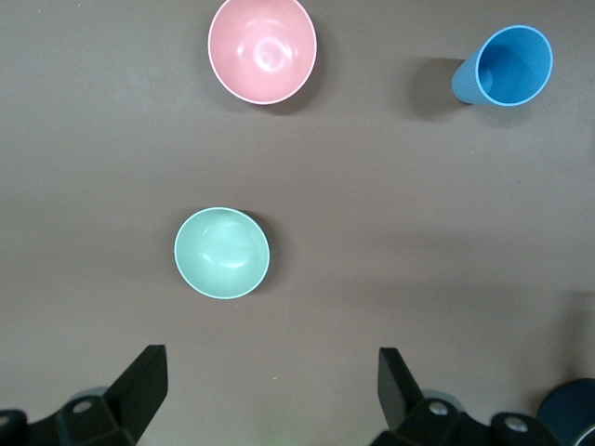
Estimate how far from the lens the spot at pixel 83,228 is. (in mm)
It's 558 millimetres away.
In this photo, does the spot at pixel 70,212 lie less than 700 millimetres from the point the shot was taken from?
Yes
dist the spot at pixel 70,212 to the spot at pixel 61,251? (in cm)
Best guess: 6.8 centimetres.
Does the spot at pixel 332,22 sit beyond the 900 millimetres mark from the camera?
No
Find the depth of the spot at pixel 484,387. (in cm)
Approximately 59.5 centimetres.
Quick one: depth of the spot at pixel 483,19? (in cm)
Maybe 47.4 centimetres.
